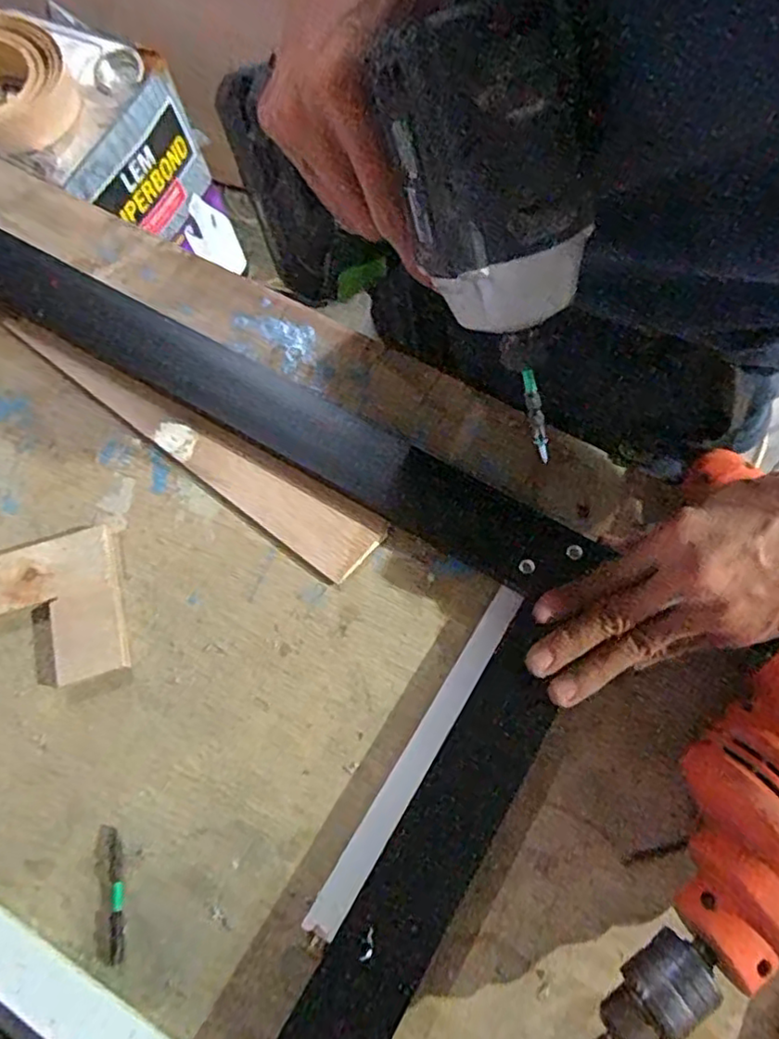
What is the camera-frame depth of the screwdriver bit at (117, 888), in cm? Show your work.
Edge pixels: (115, 828), (117, 965)
Actual size parallel to the image plane ≈ 7.0 cm
Size in pixels = sqrt((117 - 115)^2 + (965 - 828)^2) = 137 px
Focal length ≈ 650 px
Distance from the camera = focal length * actual size / size in pixels = 650 * 7.0 / 137 = 33.2 cm
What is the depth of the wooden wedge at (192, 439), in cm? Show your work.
Edge pixels: (3, 325), (379, 546)
Actual size parallel to the image plane ≈ 28.4 cm
Size in pixels = sqrt((379 - 3)^2 + (546 - 325)^2) = 436 px
Distance from the camera = focal length * actual size / size in pixels = 650 * 28.4 / 436 = 42.3 cm
